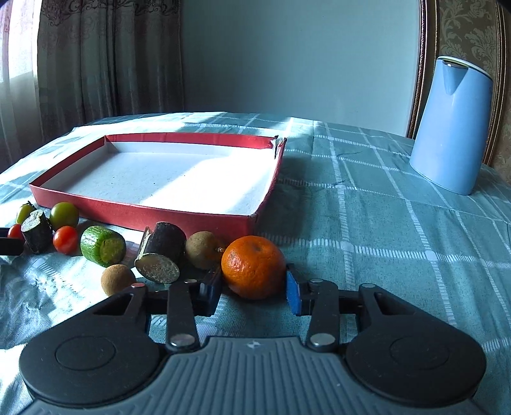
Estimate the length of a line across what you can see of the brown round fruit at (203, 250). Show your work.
Real size: about 2.7 cm
Opposite edges: (191, 263), (216, 237)
Size in pixels = sqrt((216 - 191)^2 + (263 - 237)^2) = 36 px
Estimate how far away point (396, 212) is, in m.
0.24
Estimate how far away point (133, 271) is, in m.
0.17
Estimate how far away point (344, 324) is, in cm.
12.3
